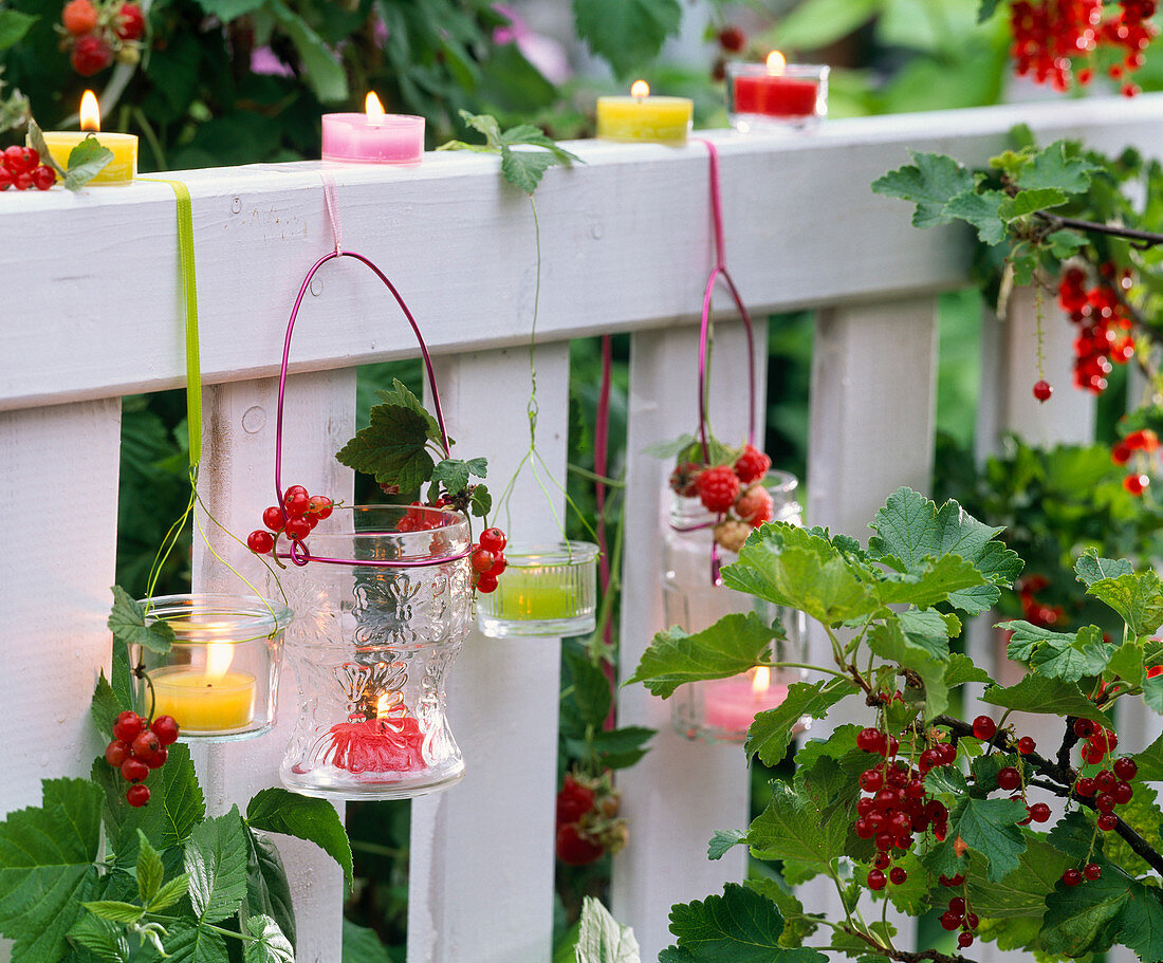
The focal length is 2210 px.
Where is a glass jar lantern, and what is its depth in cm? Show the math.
Pixel: (376, 652)
Opposite edges: (361, 797), (393, 506)
Size in pixels = √((393 - 361)² + (797 - 506)²) = 293 px
Physical size ≈ 11.3 cm
Distance = focal length · physical size / size in pixels = 2210 · 11.3 / 293 = 85.2 cm
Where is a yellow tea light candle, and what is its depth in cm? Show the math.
Pixel: (204, 699)
Opposite edges: (153, 691), (254, 706)
Size in pixels = √((254 - 153)² + (706 - 691)²) = 102 px
Physical size ≈ 3.7 cm
Distance = focal length · physical size / size in pixels = 2210 · 3.7 / 102 = 80.2 cm
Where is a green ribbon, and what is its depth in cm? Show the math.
Pixel: (190, 314)
Opposite edges: (179, 182), (196, 467)
Size in pixels = √((196 - 179)² + (467 - 182)²) = 286 px
Physical size ≈ 10.7 cm
Distance = focal length · physical size / size in pixels = 2210 · 10.7 / 286 = 82.7 cm
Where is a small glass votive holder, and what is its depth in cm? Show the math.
Pixel: (214, 665)
Opposite edges: (179, 738), (247, 596)
Size in pixels = √((247 - 179)² + (738 - 596)²) = 157 px
Physical size ≈ 5.8 cm
Distance = focal length · physical size / size in pixels = 2210 · 5.8 / 157 = 81.6 cm
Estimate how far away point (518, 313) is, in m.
0.940
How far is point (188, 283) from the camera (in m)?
0.823
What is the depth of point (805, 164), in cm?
104.7
